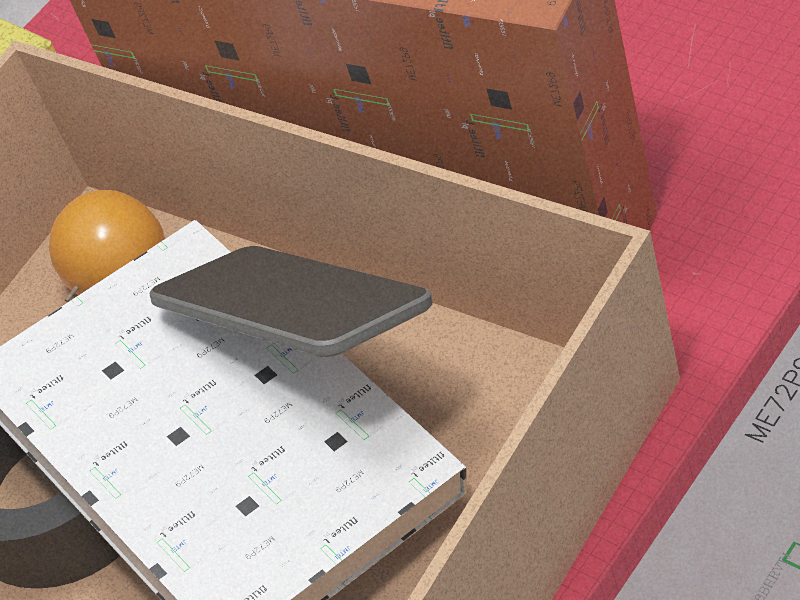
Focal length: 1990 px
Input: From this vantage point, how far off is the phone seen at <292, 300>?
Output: 96.6 centimetres
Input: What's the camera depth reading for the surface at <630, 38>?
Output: 118.1 centimetres
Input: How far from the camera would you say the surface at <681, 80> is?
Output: 115.0 centimetres
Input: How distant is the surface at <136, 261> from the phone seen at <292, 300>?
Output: 12.8 centimetres
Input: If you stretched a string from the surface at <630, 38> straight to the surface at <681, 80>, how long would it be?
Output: 4.9 centimetres
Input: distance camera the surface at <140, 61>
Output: 107.8 centimetres
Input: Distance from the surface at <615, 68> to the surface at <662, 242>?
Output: 12.9 centimetres
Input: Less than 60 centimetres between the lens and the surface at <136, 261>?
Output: no
